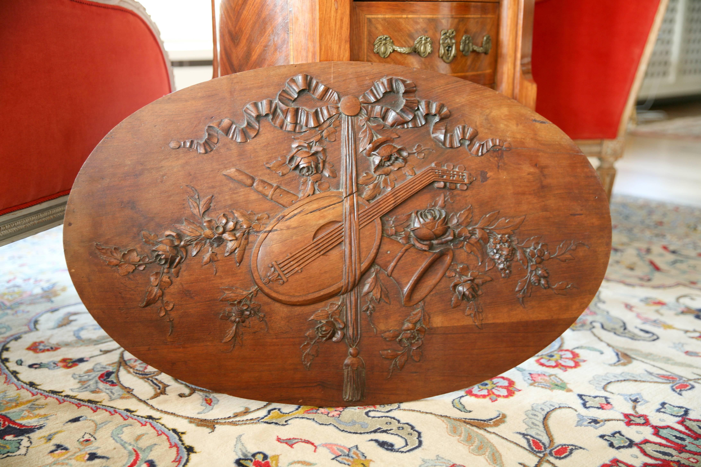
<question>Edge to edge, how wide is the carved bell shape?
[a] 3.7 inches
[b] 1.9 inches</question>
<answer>[a]</answer>
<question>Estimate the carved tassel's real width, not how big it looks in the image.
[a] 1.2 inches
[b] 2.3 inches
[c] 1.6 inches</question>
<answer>[a]</answer>
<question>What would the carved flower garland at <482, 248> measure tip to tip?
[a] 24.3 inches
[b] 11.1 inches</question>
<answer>[b]</answer>
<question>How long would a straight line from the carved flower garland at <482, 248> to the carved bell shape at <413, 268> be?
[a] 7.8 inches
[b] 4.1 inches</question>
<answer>[b]</answer>
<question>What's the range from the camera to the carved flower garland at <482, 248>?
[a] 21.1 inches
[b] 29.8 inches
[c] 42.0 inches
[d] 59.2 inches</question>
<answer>[c]</answer>
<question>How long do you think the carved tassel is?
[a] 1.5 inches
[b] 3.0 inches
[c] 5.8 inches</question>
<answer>[b]</answer>
